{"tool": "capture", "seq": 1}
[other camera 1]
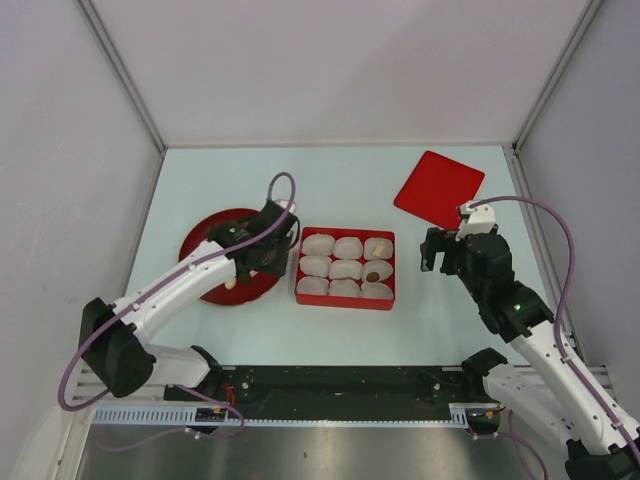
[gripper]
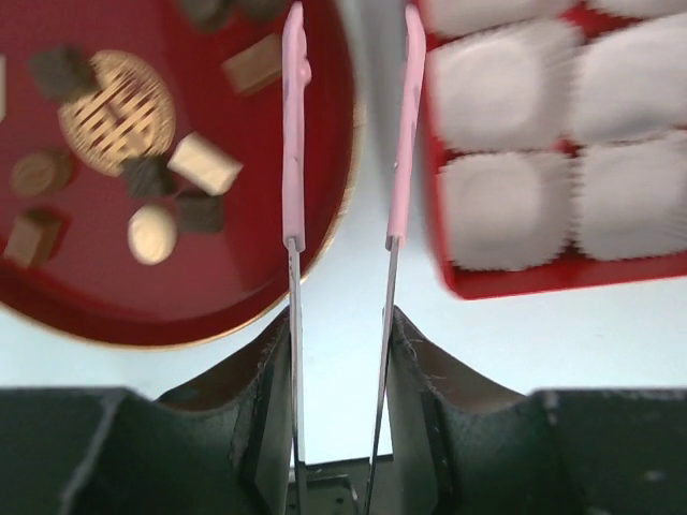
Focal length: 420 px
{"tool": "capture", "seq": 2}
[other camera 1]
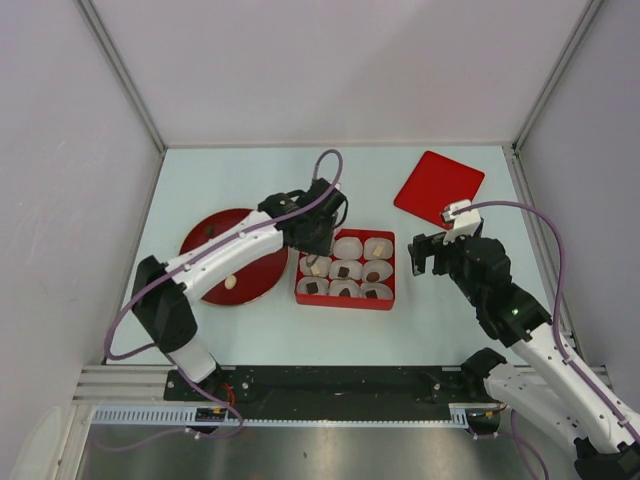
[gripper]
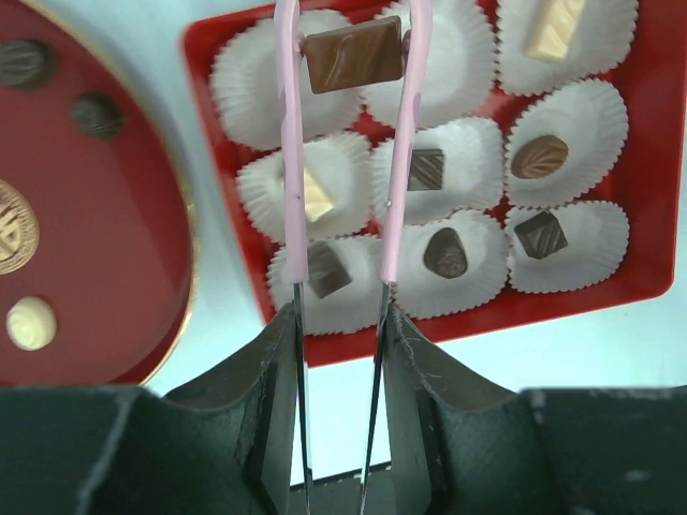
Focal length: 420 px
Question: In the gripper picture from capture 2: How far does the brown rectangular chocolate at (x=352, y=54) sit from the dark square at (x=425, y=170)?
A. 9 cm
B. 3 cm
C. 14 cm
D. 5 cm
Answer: C

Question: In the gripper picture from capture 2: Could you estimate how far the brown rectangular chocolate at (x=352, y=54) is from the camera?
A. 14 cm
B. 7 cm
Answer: A

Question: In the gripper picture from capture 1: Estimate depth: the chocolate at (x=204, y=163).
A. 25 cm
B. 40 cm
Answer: A

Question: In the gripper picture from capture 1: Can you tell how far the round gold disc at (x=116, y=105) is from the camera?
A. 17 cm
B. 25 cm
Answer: B

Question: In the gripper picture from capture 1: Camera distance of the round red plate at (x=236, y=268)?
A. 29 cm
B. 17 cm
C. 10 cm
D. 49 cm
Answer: A

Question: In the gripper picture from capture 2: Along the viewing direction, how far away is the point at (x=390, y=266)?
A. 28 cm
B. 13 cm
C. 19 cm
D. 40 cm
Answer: B

